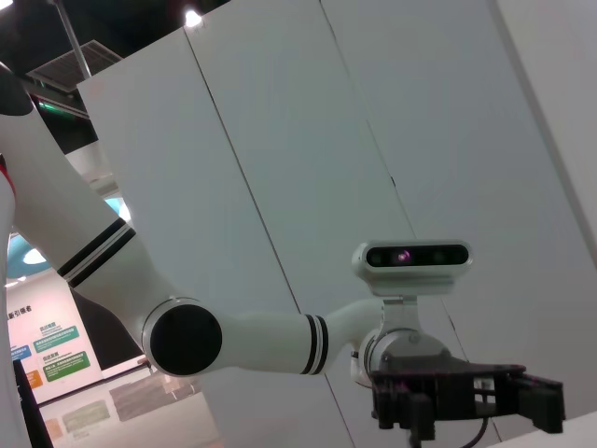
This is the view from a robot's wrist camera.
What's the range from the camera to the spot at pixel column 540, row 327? 1.55m
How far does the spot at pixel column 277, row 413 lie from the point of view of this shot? 1.65m
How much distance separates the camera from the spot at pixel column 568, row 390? 1.57m
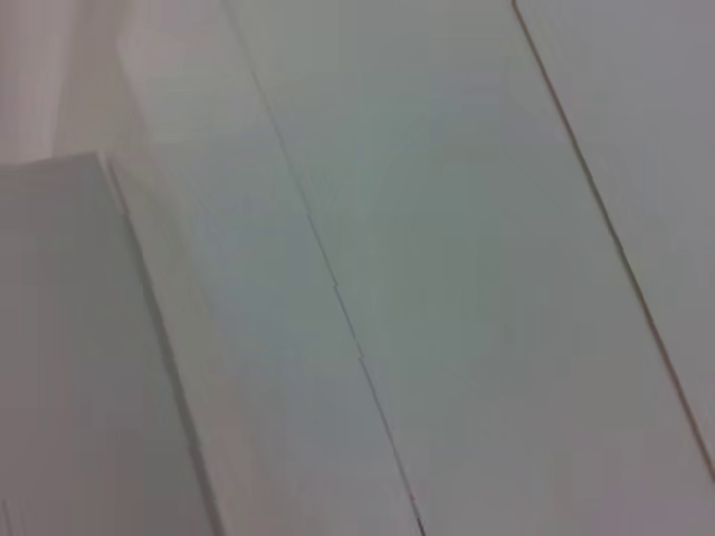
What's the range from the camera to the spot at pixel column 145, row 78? 1.17m
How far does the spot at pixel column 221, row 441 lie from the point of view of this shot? 1.33m
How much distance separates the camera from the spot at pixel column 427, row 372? 0.70m
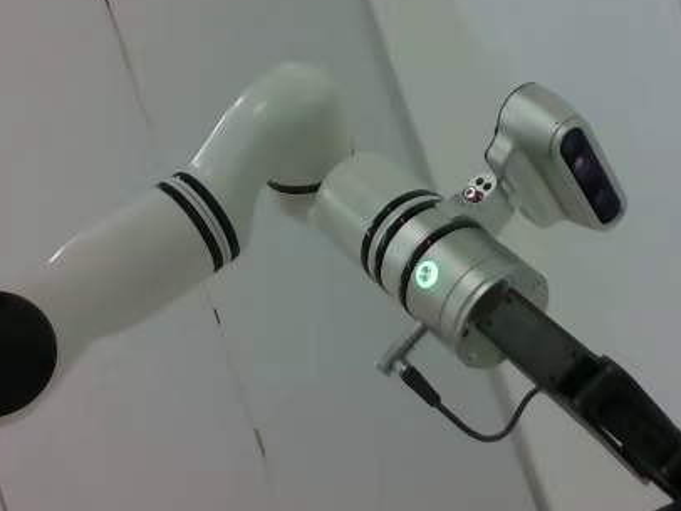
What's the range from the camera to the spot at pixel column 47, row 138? 1.67m
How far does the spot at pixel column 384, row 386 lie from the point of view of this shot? 1.70m
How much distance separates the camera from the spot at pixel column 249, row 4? 1.70m
